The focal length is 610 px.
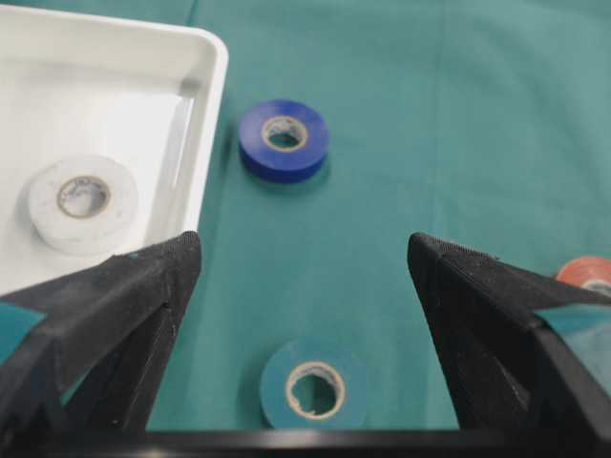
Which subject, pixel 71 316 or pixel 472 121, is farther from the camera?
pixel 472 121

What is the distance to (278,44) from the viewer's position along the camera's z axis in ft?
1.888

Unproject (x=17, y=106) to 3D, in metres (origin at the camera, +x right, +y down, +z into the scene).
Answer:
(-0.231, -0.098, 0.501)

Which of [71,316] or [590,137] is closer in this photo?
[71,316]

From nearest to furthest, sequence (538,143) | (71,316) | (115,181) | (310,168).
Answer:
1. (71,316)
2. (115,181)
3. (310,168)
4. (538,143)

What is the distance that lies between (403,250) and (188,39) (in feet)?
0.819

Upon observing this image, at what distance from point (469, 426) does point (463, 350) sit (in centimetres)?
1.7

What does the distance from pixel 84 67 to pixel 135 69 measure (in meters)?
0.044

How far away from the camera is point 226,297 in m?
0.436

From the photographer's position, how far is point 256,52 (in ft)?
1.860

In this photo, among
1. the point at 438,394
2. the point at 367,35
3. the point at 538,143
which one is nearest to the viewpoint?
the point at 438,394

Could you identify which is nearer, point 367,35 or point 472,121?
point 472,121

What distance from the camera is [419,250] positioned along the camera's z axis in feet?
0.505

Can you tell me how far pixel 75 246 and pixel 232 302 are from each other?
11.7cm

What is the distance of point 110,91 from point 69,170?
0.103 metres

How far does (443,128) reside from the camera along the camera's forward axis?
0.543 metres

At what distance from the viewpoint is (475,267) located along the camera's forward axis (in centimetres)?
12.5

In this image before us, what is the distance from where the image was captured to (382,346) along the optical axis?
0.429 metres

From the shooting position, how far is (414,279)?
16.1 cm

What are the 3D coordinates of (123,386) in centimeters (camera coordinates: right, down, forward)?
(-3.7, 3.5, 12.9)

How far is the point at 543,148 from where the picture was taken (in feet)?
1.787

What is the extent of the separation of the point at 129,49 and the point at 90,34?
0.033m

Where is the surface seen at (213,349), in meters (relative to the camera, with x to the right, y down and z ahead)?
(-0.057, 0.086, 0.415)
